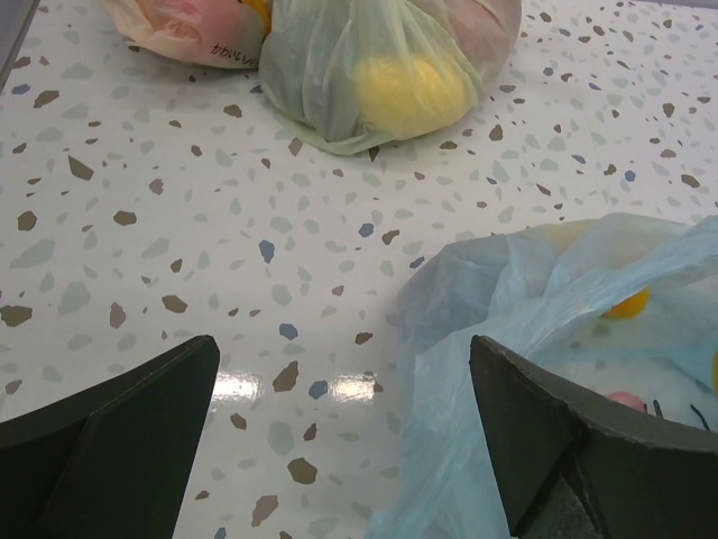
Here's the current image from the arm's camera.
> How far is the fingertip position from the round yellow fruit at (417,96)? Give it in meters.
about 0.273 m
